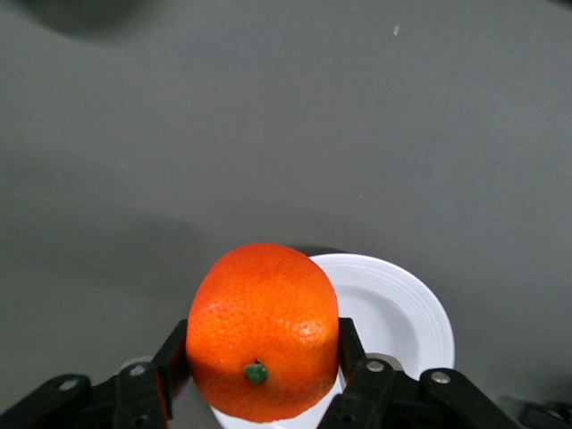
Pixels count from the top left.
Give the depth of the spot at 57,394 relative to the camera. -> About 3.9 inches from the camera.
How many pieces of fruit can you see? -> I can see one piece of fruit.
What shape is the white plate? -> The white plate is round.
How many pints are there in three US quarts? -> There are six US pints in three US quarts.
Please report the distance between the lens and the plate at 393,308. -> The plate at 393,308 sits about 12.0 inches away.
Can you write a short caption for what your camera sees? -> An orange fruit sits between two black gripper fingers, with a white plate behind it on a grey surface.
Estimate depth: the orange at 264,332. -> That's 5.2 inches.
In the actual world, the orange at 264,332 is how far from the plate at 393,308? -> 8.0 inches
